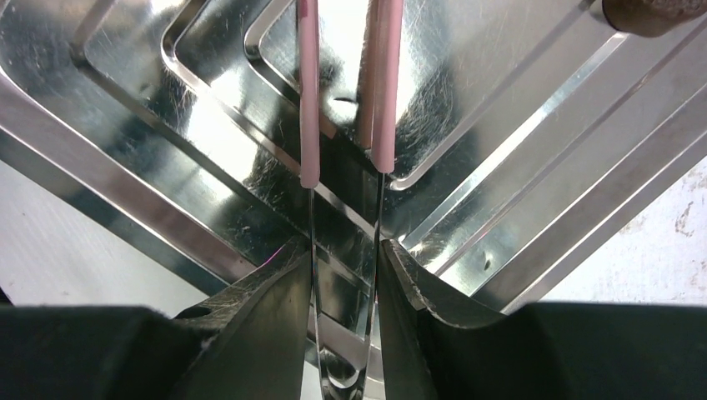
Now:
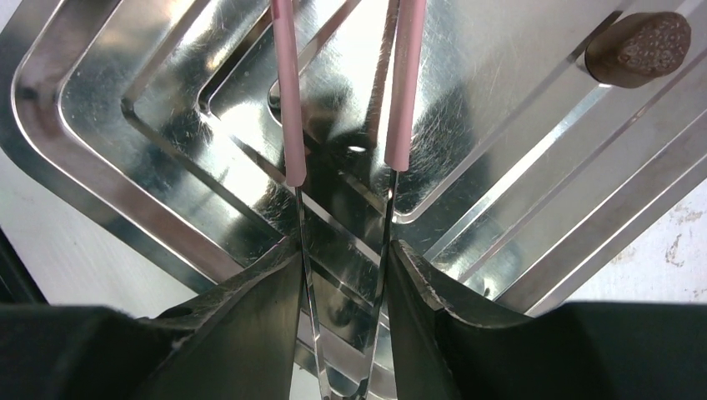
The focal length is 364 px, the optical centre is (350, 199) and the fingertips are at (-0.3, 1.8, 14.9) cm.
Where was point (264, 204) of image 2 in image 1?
[255, 178]
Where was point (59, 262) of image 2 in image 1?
[7, 237]
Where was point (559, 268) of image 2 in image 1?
[565, 239]
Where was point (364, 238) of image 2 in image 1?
[357, 207]
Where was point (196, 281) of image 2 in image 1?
[184, 266]
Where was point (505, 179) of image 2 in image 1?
[510, 140]
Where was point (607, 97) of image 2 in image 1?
[623, 48]
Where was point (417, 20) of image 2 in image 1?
out of view
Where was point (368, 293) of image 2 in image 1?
[360, 268]
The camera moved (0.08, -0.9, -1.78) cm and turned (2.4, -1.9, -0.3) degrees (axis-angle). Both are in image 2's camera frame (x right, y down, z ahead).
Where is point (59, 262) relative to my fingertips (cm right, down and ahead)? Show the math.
Match in image 1: (7, 237)
Lens distortion: small
With the camera's turn undone = (7, 237) rotated by (-2.4, 1.9, 0.3) degrees = (27, 249)
Disparity in x = 27 − 59 = -32 px
Pixels from centre = 27 − 350 = -323 px
Depth = (focal length × move right − pixels from centre × move ahead) / disparity = (364 × 0.08 − (-323) × (-1.78)) / (-32) = (29.12 − 574.94) / (-32) = -545.82 / (-32) = 17.1 cm
Right of the camera ≈ -13.9 cm
Down from the camera ≈ 3.0 cm
Offset = (right, down, depth) − fingertips = (-13.9, 3.0, 17.1) − (-0.3, 1.8, 14.9) = (-13.6, 1.2, 2.2) cm
If I closed now, would that point be between the fingertips? no
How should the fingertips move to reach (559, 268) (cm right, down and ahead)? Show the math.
Match in image 1: (565, 239)
Lens distortion: small
With the camera's turn undone = (565, 239) rotated by (-2.4, 1.9, 0.3) degrees = (583, 257)
Disparity in x = 583 − 559 = 24 px
Pixels from centre = 583 − 350 = 233 px
Depth = (focal length × move right − pixels from centre × move ahead) / disparity = (364 × 0.08 − 233 × (-1.78)) / 24 = (29.12 − (-414.74)) / 24 = 443.86 / 24 = 18.5 cm
Right of the camera ≈ 10.8 cm
Down from the camera ≈ 3.6 cm
Offset = (right, down, depth) − fingertips = (10.8, 3.6, 18.5) − (-0.3, 1.8, 14.9) = (11.1, 1.8, 3.6) cm
If I closed now, would that point be between the fingertips? no
